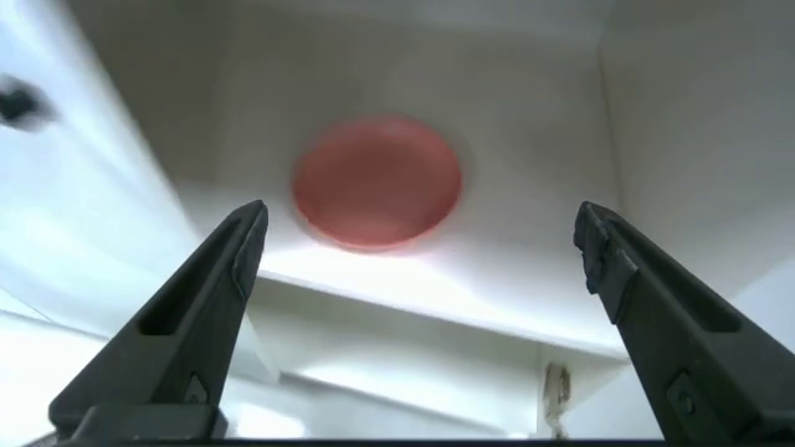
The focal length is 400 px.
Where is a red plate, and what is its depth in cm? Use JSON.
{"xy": [377, 183], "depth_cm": 40.7}
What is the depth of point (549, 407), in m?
0.454
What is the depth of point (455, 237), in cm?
36.7
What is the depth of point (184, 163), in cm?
46.2
